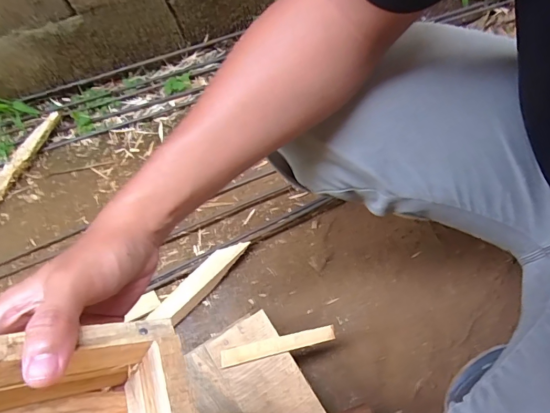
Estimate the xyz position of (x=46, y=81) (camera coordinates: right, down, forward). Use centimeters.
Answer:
(-46.9, -25.7, 81.8)

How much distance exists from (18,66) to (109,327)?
749 mm

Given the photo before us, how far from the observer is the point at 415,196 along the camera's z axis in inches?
15.21

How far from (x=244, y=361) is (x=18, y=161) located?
2.126 ft

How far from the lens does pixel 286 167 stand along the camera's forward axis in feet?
1.414

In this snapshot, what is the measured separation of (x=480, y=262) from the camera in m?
0.608

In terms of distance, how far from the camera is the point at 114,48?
2.595ft

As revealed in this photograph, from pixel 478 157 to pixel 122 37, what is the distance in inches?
27.47

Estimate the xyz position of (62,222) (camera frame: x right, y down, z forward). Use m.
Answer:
(-0.417, 0.032, 0.782)

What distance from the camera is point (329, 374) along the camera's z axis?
22.91 inches

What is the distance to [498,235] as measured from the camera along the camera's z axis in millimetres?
416

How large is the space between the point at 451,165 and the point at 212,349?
14.61 inches

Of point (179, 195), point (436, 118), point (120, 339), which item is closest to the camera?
point (120, 339)

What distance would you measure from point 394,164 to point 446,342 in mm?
357

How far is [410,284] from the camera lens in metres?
0.613

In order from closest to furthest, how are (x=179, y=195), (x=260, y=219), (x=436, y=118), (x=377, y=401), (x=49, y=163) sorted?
(x=179, y=195) < (x=436, y=118) < (x=377, y=401) < (x=260, y=219) < (x=49, y=163)

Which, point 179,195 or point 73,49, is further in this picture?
point 73,49

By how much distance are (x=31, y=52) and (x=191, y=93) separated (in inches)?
11.68

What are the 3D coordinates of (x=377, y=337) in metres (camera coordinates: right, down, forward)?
(0.158, 0.203, 0.590)

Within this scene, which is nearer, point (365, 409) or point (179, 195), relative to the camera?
point (179, 195)

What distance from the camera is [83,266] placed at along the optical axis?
0.241 meters

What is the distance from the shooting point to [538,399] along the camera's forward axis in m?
0.278

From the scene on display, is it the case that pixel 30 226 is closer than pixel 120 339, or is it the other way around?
pixel 120 339
